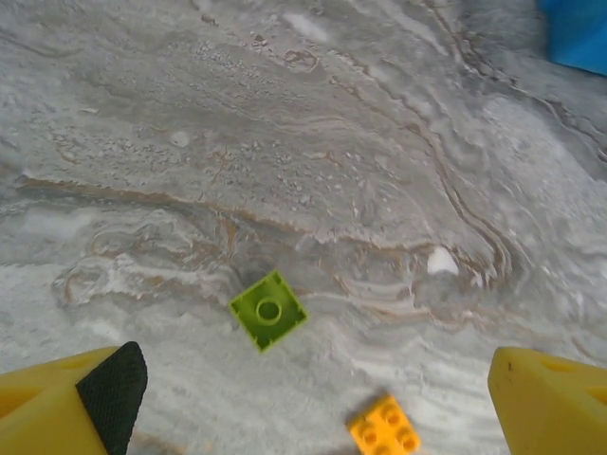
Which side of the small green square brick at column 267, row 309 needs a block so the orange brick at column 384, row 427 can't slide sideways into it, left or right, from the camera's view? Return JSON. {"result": "right"}
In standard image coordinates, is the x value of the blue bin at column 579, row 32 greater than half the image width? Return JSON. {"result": "yes"}
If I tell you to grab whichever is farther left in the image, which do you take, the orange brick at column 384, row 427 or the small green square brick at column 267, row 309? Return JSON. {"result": "the small green square brick"}
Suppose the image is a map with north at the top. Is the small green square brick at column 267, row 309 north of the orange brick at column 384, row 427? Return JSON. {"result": "yes"}
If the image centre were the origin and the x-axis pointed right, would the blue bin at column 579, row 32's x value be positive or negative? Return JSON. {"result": "positive"}
